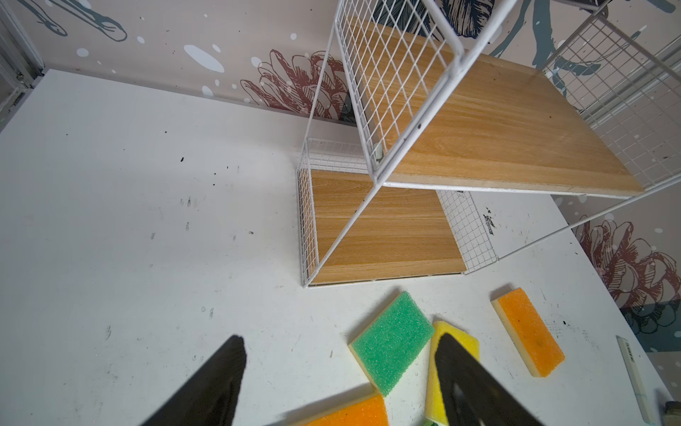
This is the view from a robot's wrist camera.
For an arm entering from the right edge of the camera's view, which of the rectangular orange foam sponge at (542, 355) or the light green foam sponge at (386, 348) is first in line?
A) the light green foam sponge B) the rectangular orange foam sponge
B) the rectangular orange foam sponge
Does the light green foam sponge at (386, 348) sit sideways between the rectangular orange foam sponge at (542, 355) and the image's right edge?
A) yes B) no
B) no
